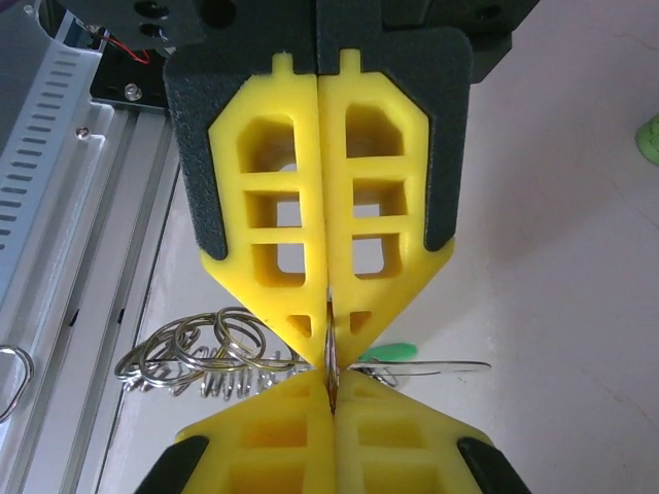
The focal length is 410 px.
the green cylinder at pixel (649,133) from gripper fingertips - 418 mm
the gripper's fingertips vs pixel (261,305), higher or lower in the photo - lower
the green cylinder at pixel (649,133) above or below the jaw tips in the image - above
